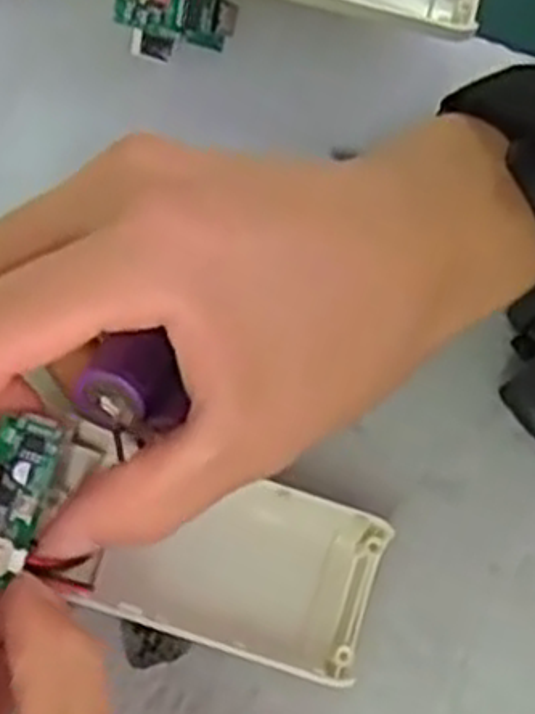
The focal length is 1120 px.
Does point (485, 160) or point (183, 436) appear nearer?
point (183, 436)

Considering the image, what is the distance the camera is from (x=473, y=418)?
30.5cm

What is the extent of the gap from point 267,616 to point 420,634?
4.0 cm

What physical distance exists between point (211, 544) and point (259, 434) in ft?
0.16

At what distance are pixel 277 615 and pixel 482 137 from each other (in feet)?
0.42

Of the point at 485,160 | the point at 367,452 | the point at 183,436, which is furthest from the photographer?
the point at 367,452

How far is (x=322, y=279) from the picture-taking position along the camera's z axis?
0.777 feet

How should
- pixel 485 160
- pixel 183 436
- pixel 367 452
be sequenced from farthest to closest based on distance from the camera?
1. pixel 367 452
2. pixel 485 160
3. pixel 183 436

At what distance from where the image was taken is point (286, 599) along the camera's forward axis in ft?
0.93

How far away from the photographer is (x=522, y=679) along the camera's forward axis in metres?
0.29

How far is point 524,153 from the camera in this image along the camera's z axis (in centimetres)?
25.8

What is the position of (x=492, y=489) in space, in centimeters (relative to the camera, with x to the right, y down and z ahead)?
(6.0, 3.6, 30.1)

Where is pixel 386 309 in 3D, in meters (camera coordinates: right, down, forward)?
(0.026, -0.010, 0.247)

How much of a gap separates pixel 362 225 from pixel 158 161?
1.79 inches

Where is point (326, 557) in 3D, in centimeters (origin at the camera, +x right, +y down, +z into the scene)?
(1.5, 5.1, 28.6)

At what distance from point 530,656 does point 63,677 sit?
129 millimetres

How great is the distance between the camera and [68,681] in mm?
218

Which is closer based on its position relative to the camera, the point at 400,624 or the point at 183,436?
the point at 183,436

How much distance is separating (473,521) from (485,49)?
0.14 metres

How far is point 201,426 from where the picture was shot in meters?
0.24

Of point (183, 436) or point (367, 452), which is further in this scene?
point (367, 452)

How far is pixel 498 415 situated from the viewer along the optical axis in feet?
1.00

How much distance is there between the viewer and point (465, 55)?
328 millimetres
